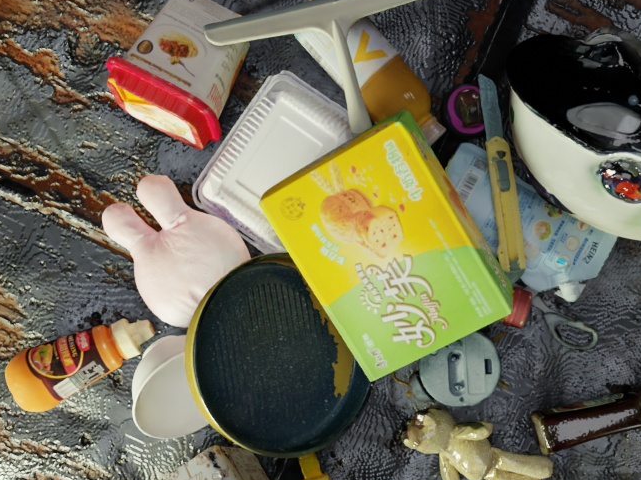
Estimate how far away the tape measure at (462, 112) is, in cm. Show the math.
Opposite edges: (465, 84), (465, 135)
Physical size ≈ 5.3 cm
Size in the image = 135 - 84 = 51 px
Focal length ≈ 920 px
Depth = focal length * physical size / size in the image = 920 * 5.3 / 51 = 95.6 cm
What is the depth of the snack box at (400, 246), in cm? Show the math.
Opposite edges: (331, 152), (446, 346)
Physical size ≈ 21.3 cm
Size in the image = sqrt((446 - 331)^2 + (346 - 152)^2) = 226 px
Depth = focal length * physical size / size in the image = 920 * 21.3 / 226 = 86.7 cm
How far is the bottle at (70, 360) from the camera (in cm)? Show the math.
Opposite edges: (10, 392), (150, 322)
Physical size ≈ 16.1 cm
Size in the image = sqrt((150 - 10)^2 + (392 - 322)^2) = 157 px
Depth = focal length * physical size / size in the image = 920 * 16.1 / 157 = 94.3 cm
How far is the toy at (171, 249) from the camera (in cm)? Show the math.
Opposite edges: (107, 206), (204, 296)
Physical size ≈ 13.6 cm
Size in the image = sqrt((204 - 107)^2 + (296 - 206)^2) = 132 px
Depth = focal length * physical size / size in the image = 920 * 13.6 / 132 = 94.8 cm
